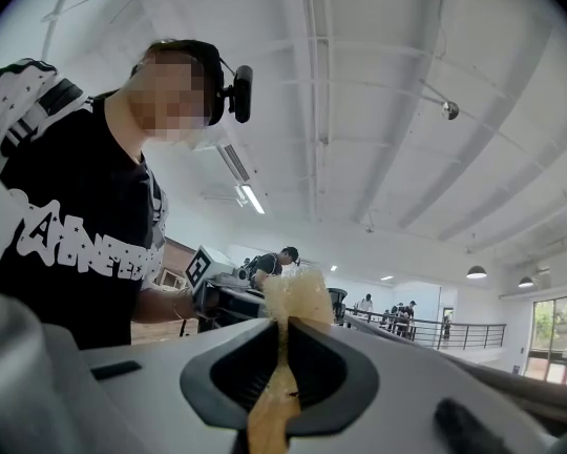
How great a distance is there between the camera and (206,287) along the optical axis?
0.225m

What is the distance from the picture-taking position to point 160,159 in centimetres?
279.5

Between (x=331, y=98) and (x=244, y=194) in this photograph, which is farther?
(x=244, y=194)

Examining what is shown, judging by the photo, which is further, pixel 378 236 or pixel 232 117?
pixel 378 236

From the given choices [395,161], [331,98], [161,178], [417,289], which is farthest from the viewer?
[417,289]

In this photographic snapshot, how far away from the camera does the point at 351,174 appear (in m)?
3.196

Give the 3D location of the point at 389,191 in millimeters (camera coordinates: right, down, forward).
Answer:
(2401, -840, 3216)

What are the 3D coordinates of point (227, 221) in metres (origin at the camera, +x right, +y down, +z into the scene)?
(-2.029, -0.225, 5.553)

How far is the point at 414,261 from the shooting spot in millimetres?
3917

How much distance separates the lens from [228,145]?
7.565ft

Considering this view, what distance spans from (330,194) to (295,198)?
0.947m

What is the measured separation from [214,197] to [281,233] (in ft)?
8.112

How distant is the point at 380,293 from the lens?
15.192 feet

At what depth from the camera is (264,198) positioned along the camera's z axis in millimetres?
4536

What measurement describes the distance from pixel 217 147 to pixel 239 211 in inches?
128.48

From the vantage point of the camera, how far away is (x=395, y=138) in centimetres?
215.4

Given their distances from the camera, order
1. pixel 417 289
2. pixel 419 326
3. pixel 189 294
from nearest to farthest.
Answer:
pixel 189 294, pixel 419 326, pixel 417 289

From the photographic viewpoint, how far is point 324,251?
4.876 m

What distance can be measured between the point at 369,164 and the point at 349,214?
191.8 cm

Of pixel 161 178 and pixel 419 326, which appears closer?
pixel 161 178

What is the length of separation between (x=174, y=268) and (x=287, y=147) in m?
4.026

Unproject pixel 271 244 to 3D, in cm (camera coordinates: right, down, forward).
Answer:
(-41.2, 58.9, 534.3)

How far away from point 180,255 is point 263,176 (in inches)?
120.77
